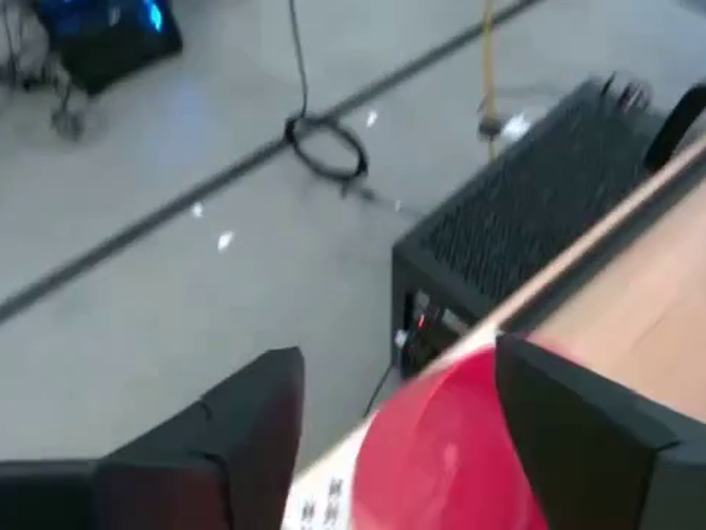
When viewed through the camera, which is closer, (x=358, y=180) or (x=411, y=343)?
(x=411, y=343)

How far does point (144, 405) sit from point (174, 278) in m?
0.40

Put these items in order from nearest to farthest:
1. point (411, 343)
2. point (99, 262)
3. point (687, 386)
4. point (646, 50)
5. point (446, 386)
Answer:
point (446, 386) < point (687, 386) < point (411, 343) < point (99, 262) < point (646, 50)

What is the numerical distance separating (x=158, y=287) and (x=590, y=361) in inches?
53.25

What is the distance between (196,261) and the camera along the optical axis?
1523mm

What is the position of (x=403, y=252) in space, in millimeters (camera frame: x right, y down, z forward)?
(84, -21, 791)

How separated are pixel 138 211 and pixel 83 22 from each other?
0.87m

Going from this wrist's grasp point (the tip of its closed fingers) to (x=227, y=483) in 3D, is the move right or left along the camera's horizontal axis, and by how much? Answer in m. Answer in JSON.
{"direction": "left", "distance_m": 0.026}

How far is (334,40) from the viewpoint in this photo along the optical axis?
2.07 meters

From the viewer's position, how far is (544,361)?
8.9 cm

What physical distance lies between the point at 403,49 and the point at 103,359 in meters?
1.64

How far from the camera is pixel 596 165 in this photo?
2.809 feet

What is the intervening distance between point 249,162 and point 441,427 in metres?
1.63

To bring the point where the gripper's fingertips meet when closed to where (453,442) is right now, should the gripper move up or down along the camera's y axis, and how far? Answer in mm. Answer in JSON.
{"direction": "down", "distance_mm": 63}

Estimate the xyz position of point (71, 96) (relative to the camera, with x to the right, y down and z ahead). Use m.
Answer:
(-1.198, -0.716, 2.008)

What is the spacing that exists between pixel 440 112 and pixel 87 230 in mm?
1336

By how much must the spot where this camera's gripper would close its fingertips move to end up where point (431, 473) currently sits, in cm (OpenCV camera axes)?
(2.6, 7.4, 10.5)

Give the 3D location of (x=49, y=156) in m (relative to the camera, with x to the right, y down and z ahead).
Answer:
(-1.183, -0.421, 1.836)

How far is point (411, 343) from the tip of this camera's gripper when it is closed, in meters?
0.89

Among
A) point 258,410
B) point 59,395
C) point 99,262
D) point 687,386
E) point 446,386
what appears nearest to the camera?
point 258,410

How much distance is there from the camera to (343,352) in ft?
4.33

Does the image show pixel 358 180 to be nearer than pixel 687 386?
No

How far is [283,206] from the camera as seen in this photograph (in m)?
1.61

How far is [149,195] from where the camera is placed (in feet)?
5.54

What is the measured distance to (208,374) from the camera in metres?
1.32

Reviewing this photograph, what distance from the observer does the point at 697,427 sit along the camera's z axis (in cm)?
6.4
